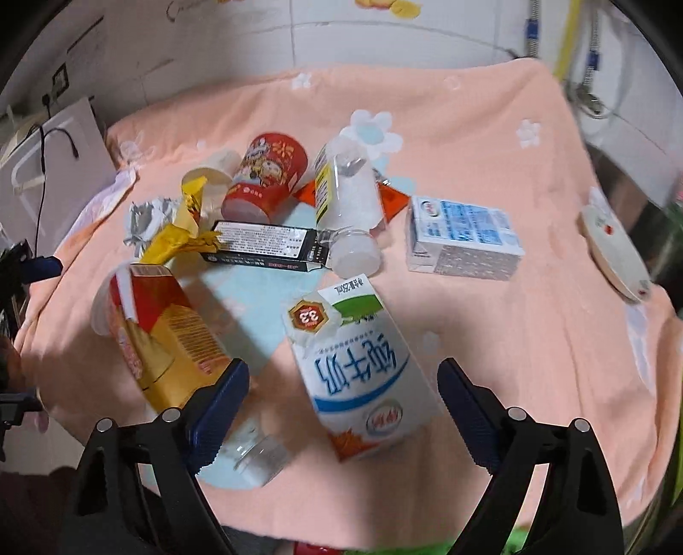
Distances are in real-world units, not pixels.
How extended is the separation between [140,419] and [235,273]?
16.4 centimetres

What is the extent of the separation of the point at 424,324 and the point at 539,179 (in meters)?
0.289

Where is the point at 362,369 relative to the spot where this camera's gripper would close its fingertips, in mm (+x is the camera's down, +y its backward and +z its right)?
(8, -14, 11)

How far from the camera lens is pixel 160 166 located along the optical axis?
1.312 feet

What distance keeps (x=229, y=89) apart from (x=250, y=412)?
0.471 metres

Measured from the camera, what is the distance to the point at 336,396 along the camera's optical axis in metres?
0.134

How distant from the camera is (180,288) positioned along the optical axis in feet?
0.568

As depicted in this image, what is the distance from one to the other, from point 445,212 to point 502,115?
237mm

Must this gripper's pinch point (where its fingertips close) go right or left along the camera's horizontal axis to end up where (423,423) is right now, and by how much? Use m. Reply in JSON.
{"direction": "right", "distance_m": 0.043}

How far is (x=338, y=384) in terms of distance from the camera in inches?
5.44

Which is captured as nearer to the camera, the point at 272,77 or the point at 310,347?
the point at 310,347

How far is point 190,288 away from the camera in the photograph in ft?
0.745

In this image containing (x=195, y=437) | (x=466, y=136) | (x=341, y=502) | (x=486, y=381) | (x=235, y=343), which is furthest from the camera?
(x=466, y=136)

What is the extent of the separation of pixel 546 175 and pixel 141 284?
474 mm

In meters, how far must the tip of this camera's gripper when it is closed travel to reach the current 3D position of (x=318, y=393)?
0.025

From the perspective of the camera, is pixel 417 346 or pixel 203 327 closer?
pixel 203 327

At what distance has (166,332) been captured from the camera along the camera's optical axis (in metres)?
0.128

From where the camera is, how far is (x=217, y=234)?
0.695 feet

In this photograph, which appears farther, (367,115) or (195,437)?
(367,115)

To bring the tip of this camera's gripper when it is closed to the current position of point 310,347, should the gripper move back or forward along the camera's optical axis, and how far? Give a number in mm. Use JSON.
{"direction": "forward", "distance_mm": 24}

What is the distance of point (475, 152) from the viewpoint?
309 millimetres

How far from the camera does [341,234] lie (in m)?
0.201

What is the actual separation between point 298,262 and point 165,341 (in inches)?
5.09

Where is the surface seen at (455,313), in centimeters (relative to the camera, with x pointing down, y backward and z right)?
(1.9, -20.4, 9.6)

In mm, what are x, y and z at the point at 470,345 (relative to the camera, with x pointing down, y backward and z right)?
(43, -186, 102)

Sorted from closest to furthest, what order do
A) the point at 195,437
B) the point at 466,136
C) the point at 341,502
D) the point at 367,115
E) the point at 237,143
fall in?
the point at 195,437, the point at 341,502, the point at 466,136, the point at 367,115, the point at 237,143

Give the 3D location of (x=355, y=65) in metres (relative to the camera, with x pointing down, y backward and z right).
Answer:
(-0.352, -0.297, 0.024)
